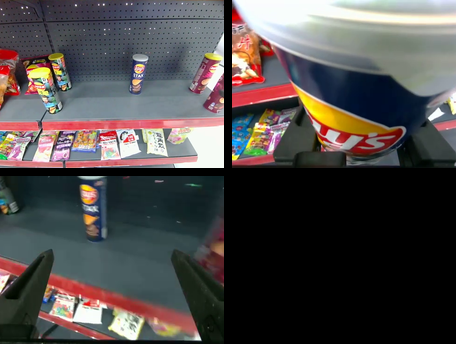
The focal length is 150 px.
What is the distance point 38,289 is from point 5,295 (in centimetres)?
2.1

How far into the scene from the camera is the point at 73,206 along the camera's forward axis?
61.3 centimetres

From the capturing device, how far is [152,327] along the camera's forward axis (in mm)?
727

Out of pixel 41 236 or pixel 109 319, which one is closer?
pixel 41 236

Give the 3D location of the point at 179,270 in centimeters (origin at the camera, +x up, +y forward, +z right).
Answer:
(-0.7, 11.8, 5.0)

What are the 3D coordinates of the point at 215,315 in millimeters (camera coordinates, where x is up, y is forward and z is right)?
(-27, 79, 50)

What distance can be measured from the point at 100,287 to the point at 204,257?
11.03 inches

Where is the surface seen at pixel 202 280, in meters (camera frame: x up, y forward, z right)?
(-0.012, 0.096, 0.054)

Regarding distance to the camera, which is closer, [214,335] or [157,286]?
[214,335]

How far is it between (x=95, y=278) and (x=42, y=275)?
308 mm

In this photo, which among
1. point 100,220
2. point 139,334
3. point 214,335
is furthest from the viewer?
point 139,334

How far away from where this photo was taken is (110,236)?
528 mm

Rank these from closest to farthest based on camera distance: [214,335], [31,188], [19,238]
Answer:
[214,335]
[19,238]
[31,188]

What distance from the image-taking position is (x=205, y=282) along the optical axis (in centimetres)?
9.4

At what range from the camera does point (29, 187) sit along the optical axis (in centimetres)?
60.8

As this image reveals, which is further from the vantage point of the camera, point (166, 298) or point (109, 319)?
point (109, 319)

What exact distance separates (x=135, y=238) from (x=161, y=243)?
8.5 centimetres

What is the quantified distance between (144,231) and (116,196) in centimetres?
15.8

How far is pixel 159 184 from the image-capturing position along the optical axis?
474mm

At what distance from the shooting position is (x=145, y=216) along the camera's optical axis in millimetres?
554

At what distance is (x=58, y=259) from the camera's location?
1.474ft

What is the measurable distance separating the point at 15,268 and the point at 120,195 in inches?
16.27

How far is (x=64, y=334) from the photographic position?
107.5 centimetres
